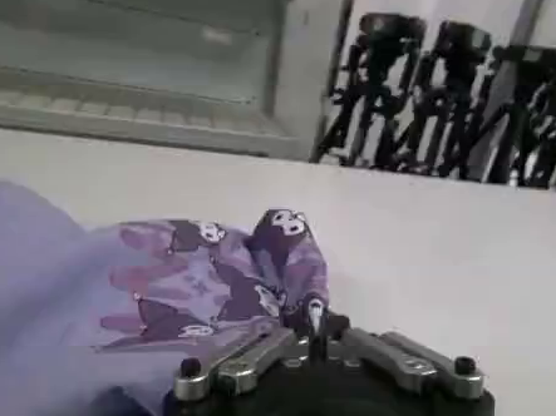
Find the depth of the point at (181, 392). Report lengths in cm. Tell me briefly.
Approximately 12.5 centimetres.
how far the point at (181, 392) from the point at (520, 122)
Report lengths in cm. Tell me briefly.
146.4 centimetres or so.
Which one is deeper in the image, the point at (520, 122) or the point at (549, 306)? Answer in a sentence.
The point at (520, 122) is the more distant one.
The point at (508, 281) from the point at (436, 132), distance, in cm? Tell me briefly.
Around 97.8 centimetres, point to point.
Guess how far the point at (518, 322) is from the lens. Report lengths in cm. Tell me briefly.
29.7 centimetres or so.
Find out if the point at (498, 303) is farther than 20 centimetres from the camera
Yes.
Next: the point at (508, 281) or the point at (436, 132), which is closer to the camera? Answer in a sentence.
Pretty sure it's the point at (508, 281).
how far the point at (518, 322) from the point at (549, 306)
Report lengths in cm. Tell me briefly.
About 5.4 centimetres apart.
